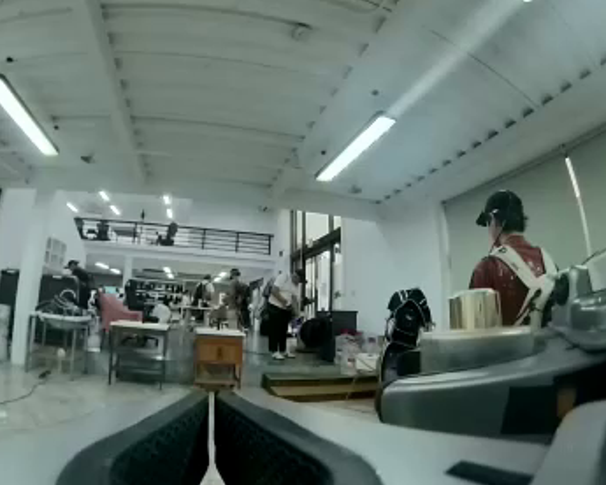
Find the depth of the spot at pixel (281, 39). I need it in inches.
64.9 in.
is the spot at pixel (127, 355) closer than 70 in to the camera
No.
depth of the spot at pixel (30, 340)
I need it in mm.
1991 mm.
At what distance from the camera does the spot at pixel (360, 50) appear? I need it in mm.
1801 mm.
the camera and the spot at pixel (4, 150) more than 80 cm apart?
Yes.
